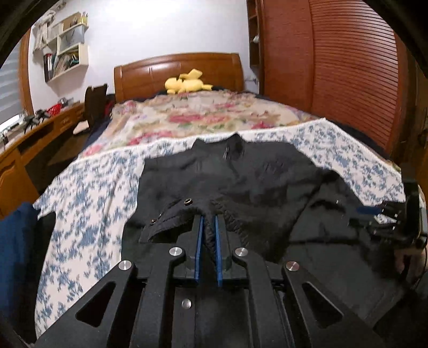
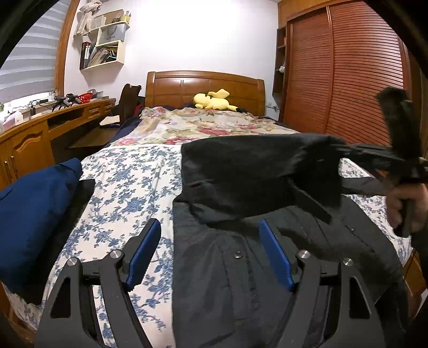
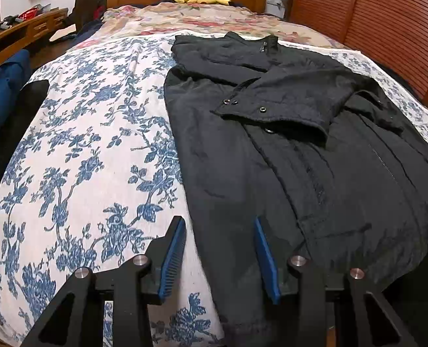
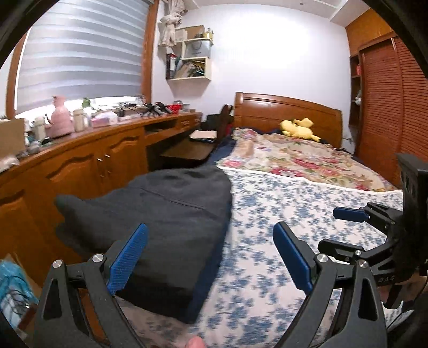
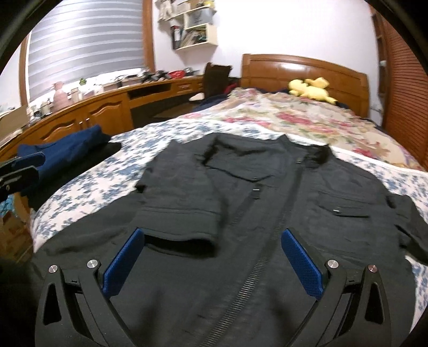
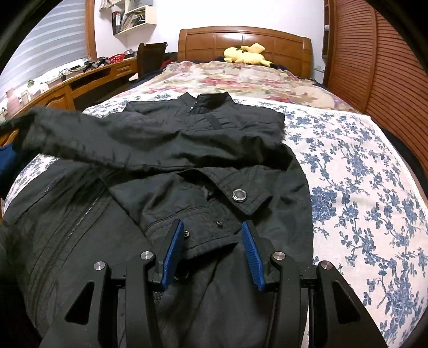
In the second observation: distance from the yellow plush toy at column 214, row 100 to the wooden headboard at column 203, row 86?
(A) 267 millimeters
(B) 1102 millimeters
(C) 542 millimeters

(A)

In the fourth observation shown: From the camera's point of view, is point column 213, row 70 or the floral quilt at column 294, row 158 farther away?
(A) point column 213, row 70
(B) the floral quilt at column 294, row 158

(A)

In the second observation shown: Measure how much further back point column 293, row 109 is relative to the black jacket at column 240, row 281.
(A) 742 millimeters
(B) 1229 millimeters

(B)

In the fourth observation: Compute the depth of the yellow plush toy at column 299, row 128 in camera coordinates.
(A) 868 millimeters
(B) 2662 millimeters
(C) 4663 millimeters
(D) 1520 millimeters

(D)

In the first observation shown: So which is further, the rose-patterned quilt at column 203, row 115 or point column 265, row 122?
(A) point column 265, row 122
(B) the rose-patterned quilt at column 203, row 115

(B)

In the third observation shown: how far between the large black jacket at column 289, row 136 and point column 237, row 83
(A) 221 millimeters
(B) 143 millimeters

(B)

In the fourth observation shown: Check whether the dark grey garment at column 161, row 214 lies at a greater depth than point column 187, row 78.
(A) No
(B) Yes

(A)

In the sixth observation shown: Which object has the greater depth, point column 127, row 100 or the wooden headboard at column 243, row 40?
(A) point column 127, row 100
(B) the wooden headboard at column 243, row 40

(B)

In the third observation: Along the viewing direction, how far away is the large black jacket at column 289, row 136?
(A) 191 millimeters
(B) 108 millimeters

(A)

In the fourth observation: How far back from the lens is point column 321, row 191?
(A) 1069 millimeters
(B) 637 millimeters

(B)

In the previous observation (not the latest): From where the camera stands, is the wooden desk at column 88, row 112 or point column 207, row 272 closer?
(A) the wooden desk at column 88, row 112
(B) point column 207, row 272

(B)

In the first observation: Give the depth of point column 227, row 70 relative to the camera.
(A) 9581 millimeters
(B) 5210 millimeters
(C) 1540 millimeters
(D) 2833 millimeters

(C)

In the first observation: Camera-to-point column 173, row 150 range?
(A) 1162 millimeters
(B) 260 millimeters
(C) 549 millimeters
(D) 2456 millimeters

(C)

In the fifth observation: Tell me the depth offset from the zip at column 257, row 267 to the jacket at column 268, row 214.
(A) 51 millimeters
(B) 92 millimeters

(B)

